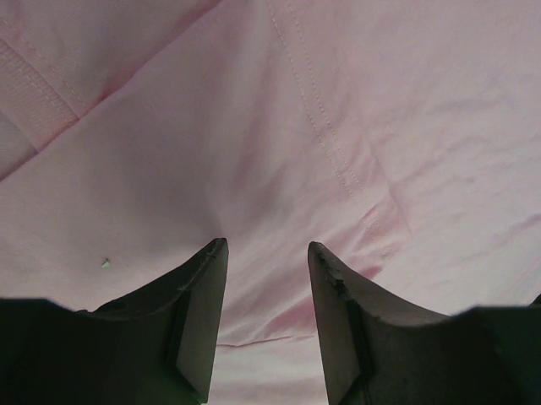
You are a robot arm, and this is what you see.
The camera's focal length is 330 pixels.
| the spot at (456, 87)/the spot at (381, 80) farther from lens | the spot at (456, 87) |
| sensor-to-spot at (527, 294) distance | 41.9cm |
| extra depth of the spot at (448, 270) over the spot at (281, 240) | 10.5cm |
| range to the spot at (383, 109) | 16.3cm |
| depth to the spot at (190, 134) | 12.8cm |
| the spot at (281, 240) distance from the spot at (456, 87) | 12.6cm |
